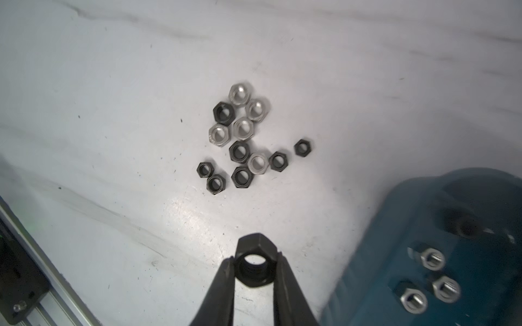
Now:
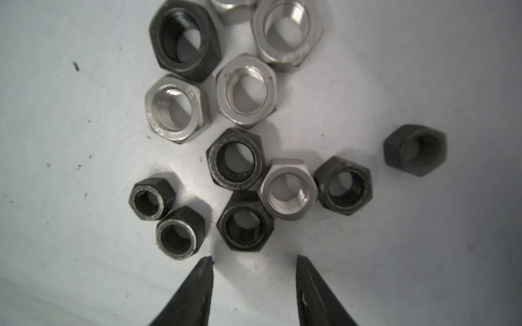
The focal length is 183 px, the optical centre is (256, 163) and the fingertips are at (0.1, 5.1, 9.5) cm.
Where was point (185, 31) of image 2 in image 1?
[223, 109]
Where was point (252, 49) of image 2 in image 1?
[245, 115]
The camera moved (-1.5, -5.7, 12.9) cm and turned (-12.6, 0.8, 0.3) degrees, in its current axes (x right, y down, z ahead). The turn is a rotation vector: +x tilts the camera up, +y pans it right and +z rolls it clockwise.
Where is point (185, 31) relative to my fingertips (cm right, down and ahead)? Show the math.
Same point in image 1: (223, 109)
Lens distortion: small
Corrected for the turn = (223, 109) rotated by (12.6, -0.8, -0.3) degrees = (217, 61)
Disparity in x = 217 − 185 = 32 px
Pixels from centre = 217 − 256 = -39 px
Depth = (focal length × move right − pixels from centre × move ahead) ÷ disparity = (183 × (-1.5) − (-39) × 12.9) ÷ 32 = (-274.5 − (-503.1)) ÷ 32 = 228.6 ÷ 32 = 7.1 cm
Right of the camera ≈ -2.8 cm
Down from the camera ≈ -4.8 cm
From the fingertips = (right, down, depth) − fingertips = (-2.8, -4.8, 7.1) − (0.1, 5.1, 9.5) = (-2.9, -9.9, -2.4) cm
Between the fingers? no
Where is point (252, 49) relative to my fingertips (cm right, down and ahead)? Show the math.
Same point in image 1: (245, 115)
Lens distortion: small, but non-square pixels can throw off triangulation
Depth ≈ 7.8 cm
Right of the camera ≈ -0.2 cm
Down from the camera ≈ -4.5 cm
From the fingertips = (right, down, depth) − fingertips = (-0.2, -4.5, 7.8) − (0.1, 5.1, 9.5) = (-0.3, -9.6, -1.7) cm
Between the fingers? no
